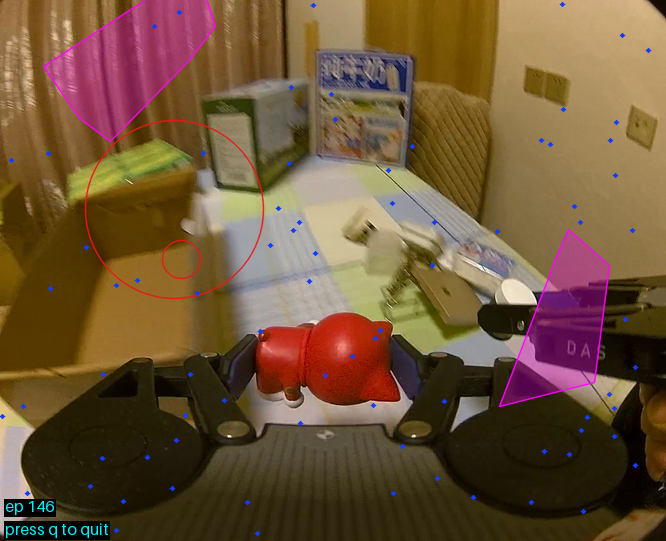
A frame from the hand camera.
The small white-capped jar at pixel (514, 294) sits 174mm from the camera.
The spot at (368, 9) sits 579mm from the camera.
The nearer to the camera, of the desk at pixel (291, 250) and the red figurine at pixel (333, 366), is the red figurine.
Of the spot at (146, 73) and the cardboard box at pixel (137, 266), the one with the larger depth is the spot at (146, 73).
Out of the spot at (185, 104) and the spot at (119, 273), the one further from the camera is the spot at (185, 104).
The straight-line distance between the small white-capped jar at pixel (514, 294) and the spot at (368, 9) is 774mm.
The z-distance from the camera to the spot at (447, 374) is 85mm.
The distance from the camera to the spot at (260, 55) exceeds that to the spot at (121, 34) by 387mm.
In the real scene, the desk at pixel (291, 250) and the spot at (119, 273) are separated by 281mm, point to point.
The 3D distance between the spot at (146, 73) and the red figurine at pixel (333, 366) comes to 1530mm.
